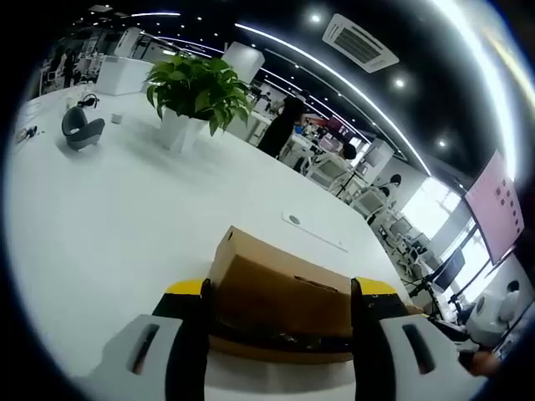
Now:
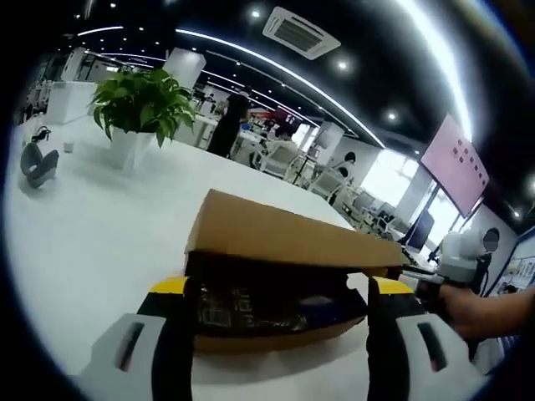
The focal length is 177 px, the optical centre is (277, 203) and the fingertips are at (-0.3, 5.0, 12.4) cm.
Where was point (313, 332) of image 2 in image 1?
[321, 354]
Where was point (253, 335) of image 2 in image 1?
[263, 345]
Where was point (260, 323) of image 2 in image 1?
[271, 335]
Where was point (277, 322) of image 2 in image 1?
[290, 337]
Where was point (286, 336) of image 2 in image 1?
[295, 352]
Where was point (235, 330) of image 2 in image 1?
[248, 336]
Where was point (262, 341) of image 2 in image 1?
[272, 352]
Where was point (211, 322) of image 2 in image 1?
[227, 323]
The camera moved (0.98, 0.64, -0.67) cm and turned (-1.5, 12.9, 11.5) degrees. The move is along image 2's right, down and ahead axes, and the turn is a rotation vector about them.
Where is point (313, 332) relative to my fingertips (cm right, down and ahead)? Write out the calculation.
Match in image 1: (321, 354)
Lens distortion: too large to triangulate
Depth by eye ~ 19.5 cm
Right of the camera ~ 5.1 cm
Down from the camera ~ 18.0 cm
From the fingertips = (right, down, depth) - fingertips = (5.1, 18.0, 19.5) - (-0.3, 5.0, 12.4) = (5.4, 13.0, 7.1) cm
If I closed now, would that point be between the fingertips? no
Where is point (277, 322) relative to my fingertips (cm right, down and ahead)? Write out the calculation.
Match in image 1: (290, 337)
Lens distortion: too large to triangulate
Depth by eye ~ 18.6 cm
Right of the camera ~ 0.1 cm
Down from the camera ~ 15.1 cm
From the fingertips = (right, down, depth) - fingertips = (0.1, 15.1, 18.6) - (-0.3, 5.0, 12.4) = (0.4, 10.1, 6.2) cm
If I closed now, would that point be between the fingertips? no
